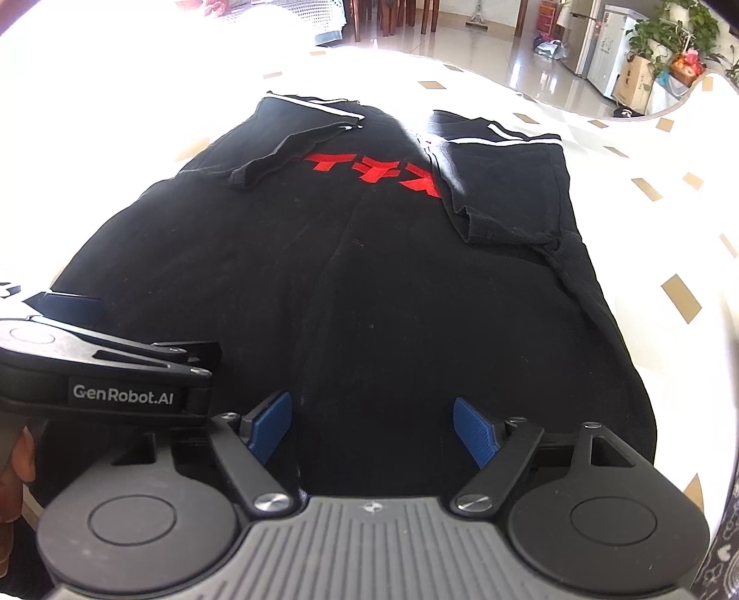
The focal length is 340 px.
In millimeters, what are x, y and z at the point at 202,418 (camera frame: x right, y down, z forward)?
(-56, 33, 102)

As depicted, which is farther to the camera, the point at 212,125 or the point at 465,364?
the point at 212,125

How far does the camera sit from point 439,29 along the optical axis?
237.3cm

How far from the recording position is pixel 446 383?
0.163 metres

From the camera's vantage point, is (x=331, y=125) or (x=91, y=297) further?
(x=331, y=125)

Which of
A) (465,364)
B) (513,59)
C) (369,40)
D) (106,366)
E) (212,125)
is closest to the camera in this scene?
(106,366)

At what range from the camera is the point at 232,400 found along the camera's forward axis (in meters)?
0.155

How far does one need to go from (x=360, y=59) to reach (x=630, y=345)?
2.427ft

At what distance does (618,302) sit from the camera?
0.671ft

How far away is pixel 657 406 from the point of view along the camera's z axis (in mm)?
157

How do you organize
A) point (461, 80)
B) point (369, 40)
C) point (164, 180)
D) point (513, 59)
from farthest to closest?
point (513, 59), point (369, 40), point (461, 80), point (164, 180)

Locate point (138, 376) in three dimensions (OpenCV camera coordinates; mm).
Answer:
(-68, 16, 83)

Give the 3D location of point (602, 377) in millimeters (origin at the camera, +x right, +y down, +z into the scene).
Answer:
(131, 32, 161)

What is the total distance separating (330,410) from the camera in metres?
0.154

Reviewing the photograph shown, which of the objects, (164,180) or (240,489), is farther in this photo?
(164,180)

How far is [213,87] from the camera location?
52.3 cm

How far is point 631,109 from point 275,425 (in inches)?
86.68

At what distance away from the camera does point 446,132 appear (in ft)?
0.972

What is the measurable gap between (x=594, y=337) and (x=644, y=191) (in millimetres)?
284

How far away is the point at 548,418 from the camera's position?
15.0 cm

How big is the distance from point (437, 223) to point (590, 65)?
9.289 ft

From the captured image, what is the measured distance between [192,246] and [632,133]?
0.807m

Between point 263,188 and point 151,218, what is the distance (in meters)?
0.099
